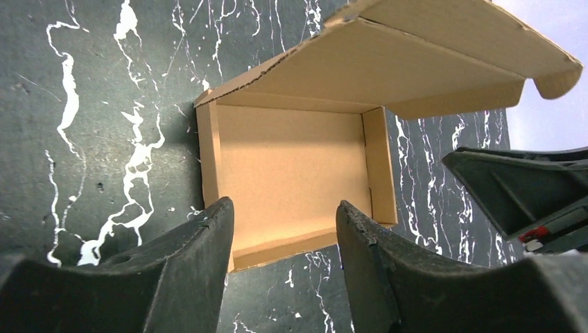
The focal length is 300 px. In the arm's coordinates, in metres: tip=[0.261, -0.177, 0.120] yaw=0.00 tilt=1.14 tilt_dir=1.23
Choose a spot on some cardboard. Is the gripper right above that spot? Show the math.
Cardboard: pixel (427, 58)
Where the gripper would land: (205, 208)
Gap right in the image ≈ 0.065 m
Gap up in the image ≈ 0.081 m
Image right, in the arm's axes = (cos(yaw), sin(yaw)) = (cos(0.00), sin(0.00)) = (1.000, 0.000)
Image up, in the arm's axes = (-sin(yaw), cos(yaw)) = (0.000, 1.000)
Move = gap right × image right + gap up × image up = 0.065 × (1.000, 0.000) + 0.081 × (0.000, 1.000) = (0.065, 0.081) m
New position = tip + move = (0.261, -0.177) + (0.065, 0.081) = (0.326, -0.096) m
Distance to move = √(0.065² + 0.081²) = 0.104 m
Lined up (within 0.02 m)? 0.104 ≥ 0.02, so no
